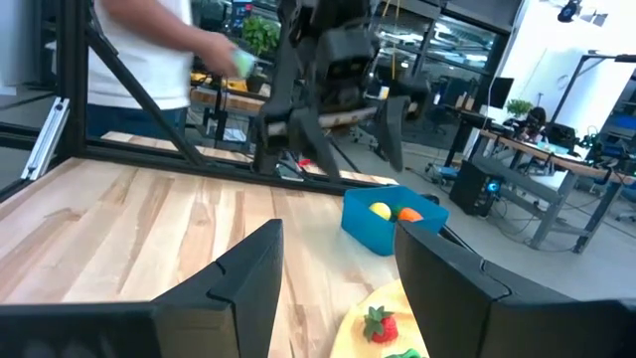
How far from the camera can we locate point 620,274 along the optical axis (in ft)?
9.364

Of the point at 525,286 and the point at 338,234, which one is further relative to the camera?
the point at 338,234

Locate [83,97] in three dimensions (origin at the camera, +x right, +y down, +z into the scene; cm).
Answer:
(-40.2, -13.9, 55.5)

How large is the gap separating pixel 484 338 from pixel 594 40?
5.775 meters

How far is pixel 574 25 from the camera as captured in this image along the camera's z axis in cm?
429.3

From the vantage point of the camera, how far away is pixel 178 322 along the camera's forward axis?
0.037 meters

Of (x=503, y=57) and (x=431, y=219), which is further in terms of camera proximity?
(x=503, y=57)

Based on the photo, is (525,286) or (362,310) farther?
(362,310)

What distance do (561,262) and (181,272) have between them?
3.404 meters

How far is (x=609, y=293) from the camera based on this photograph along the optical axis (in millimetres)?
2458

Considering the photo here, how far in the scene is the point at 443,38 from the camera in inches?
190.21

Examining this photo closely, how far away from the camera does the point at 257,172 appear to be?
68.6cm

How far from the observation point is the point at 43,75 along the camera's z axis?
12.219 feet

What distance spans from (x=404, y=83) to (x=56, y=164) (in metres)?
0.568

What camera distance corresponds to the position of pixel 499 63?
4721 millimetres

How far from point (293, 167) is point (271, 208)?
179 millimetres

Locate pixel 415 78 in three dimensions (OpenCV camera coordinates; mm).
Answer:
(109, -109, 353)
